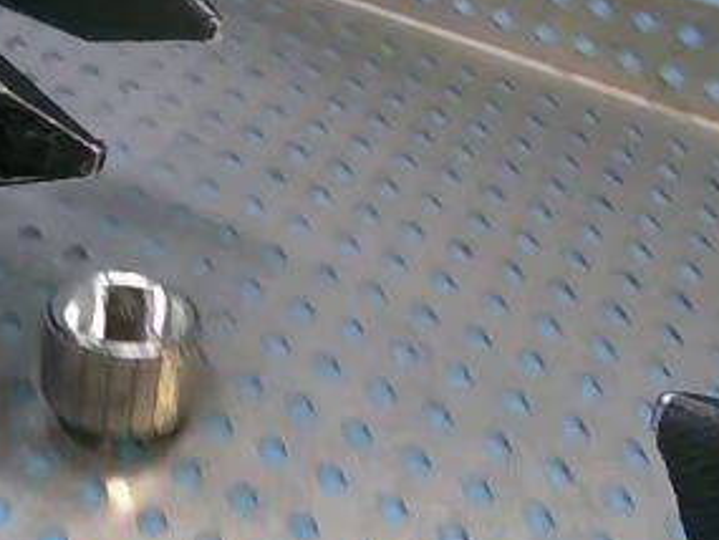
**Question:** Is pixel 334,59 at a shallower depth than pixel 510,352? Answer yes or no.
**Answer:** No

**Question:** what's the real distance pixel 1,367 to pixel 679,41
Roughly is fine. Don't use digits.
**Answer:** Twenty-three centimetres

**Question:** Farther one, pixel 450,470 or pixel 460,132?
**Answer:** Pixel 460,132

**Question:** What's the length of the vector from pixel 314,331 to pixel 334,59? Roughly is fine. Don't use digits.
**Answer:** Twelve centimetres

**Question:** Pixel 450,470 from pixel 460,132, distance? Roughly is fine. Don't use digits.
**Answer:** Twelve centimetres

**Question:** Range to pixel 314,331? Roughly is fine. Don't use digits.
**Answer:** Twenty-five centimetres

